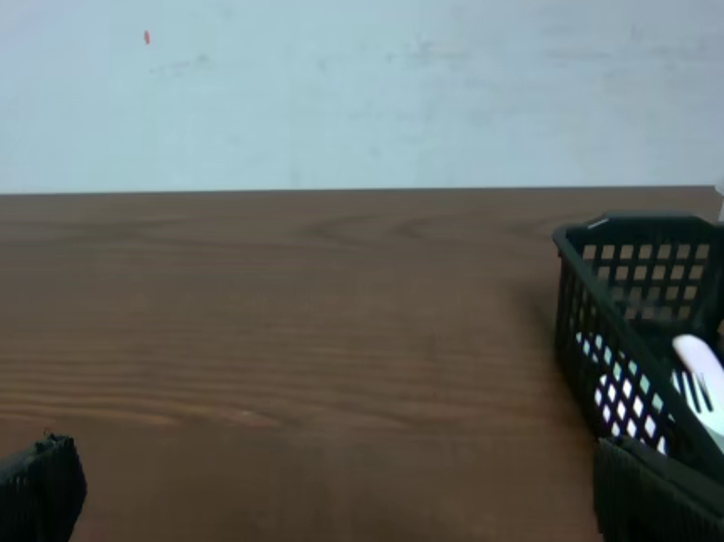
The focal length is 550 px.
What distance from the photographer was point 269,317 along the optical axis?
412 millimetres

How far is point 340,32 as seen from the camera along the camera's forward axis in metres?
0.530

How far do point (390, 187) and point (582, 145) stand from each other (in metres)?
0.209

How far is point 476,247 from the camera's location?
0.510 m

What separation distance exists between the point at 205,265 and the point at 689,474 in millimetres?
440

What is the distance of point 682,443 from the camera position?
23.3cm

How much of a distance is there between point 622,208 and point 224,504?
496mm

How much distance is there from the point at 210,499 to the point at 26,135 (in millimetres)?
498

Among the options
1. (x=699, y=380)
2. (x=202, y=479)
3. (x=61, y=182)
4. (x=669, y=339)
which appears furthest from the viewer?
(x=61, y=182)

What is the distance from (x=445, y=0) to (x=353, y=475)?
436 millimetres

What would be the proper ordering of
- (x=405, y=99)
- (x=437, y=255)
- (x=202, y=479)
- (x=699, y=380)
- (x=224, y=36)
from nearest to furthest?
(x=202, y=479) → (x=699, y=380) → (x=437, y=255) → (x=224, y=36) → (x=405, y=99)

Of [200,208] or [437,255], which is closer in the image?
[437,255]

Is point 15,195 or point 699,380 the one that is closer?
point 699,380

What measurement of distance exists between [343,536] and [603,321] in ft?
0.571

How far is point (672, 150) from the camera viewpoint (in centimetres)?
60.9

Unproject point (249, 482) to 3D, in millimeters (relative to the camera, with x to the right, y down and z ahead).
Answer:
(-60, 113, 287)

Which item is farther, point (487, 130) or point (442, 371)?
point (487, 130)

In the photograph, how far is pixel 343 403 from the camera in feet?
1.107

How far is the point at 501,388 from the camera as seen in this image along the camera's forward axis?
352 mm

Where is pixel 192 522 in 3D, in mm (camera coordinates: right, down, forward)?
(-85, 126, 265)

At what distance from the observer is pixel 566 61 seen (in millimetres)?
551

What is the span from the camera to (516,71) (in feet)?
1.817

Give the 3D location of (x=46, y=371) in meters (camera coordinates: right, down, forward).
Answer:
(-0.214, 0.068, 0.355)
